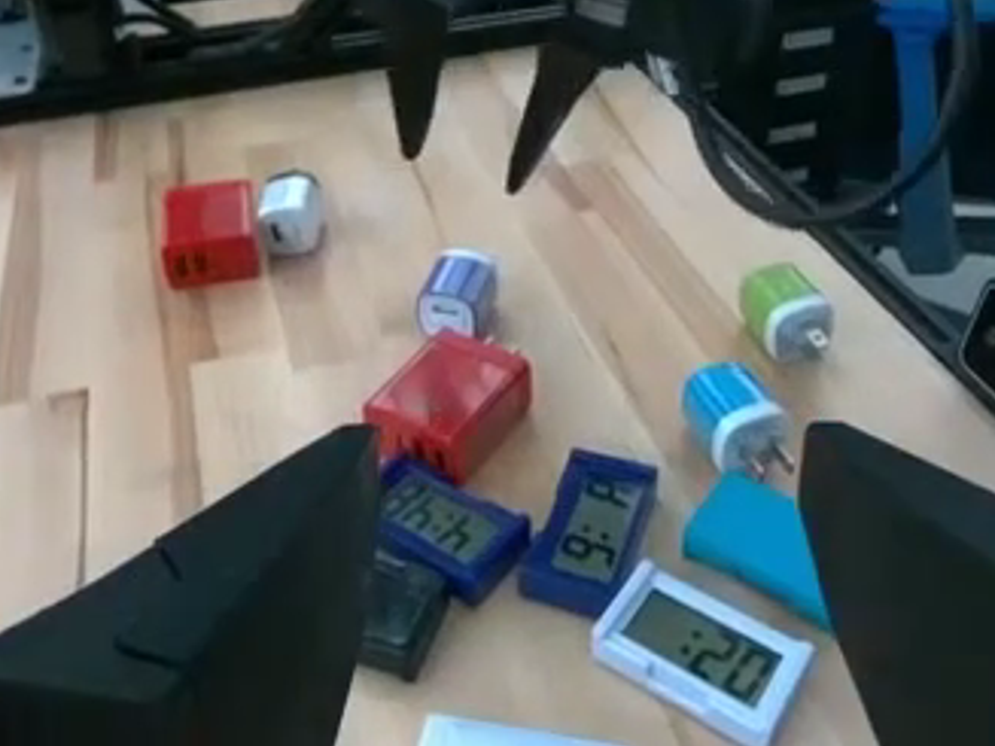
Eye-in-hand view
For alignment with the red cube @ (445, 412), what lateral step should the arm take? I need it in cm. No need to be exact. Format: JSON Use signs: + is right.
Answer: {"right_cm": -4}
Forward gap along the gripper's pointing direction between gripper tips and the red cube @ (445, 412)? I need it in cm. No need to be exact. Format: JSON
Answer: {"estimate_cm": 24}
